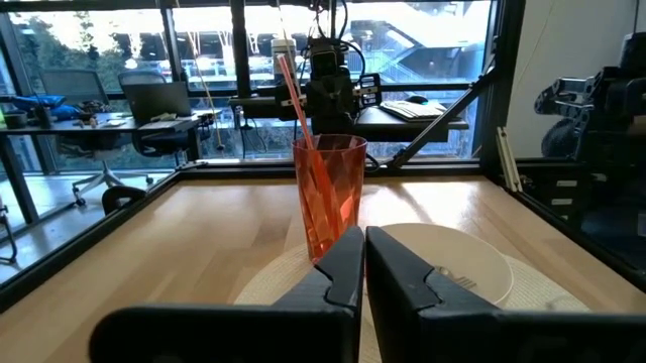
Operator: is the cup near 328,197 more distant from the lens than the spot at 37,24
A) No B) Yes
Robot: A
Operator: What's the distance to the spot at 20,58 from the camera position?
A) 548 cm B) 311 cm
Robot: B
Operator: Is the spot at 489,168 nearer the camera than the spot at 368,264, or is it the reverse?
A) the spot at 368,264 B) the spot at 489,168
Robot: A
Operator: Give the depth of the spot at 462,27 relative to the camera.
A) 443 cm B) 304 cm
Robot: B
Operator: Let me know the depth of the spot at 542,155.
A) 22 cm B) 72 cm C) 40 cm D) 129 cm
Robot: B
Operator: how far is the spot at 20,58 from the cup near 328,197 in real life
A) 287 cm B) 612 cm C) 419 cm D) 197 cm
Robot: C
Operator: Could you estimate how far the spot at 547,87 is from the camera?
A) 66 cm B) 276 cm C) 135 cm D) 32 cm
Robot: A
